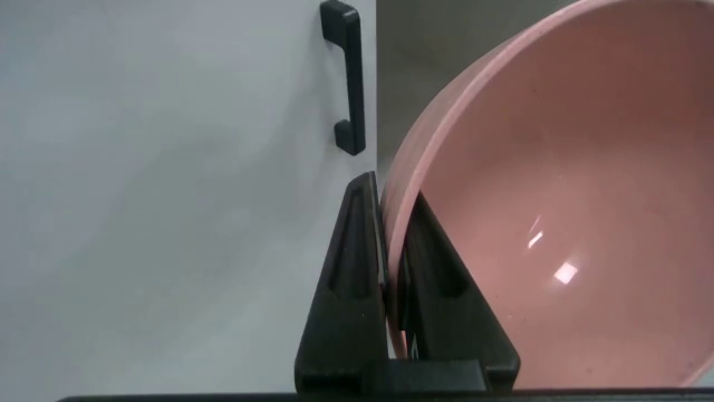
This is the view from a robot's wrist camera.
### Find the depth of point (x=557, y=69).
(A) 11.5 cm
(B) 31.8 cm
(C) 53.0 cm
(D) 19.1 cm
(A)

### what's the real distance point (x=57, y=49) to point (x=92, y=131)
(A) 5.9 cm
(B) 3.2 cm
(B)

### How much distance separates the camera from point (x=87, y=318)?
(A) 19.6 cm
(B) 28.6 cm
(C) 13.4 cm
(A)

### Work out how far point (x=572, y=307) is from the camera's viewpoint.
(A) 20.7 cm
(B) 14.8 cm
(B)

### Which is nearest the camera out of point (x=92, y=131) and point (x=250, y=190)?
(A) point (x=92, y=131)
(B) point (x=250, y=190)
(A)

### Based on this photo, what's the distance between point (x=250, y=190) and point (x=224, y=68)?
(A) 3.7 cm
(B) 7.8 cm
(B)

